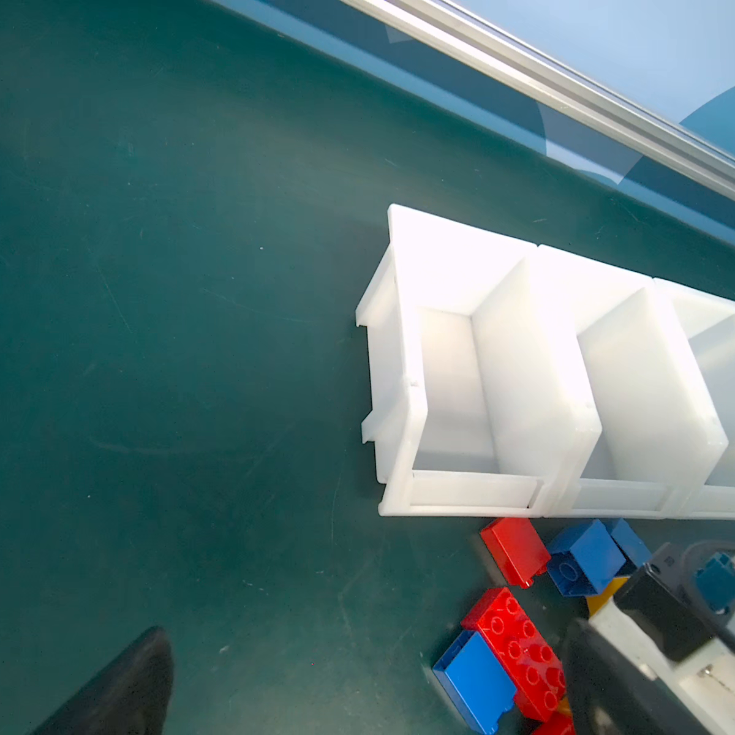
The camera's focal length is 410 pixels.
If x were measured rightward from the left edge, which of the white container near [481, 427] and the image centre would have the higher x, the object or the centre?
the object
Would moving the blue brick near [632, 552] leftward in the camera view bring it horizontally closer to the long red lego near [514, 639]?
yes
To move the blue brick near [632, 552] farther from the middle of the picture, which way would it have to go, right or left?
right
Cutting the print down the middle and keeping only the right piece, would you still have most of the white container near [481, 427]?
yes
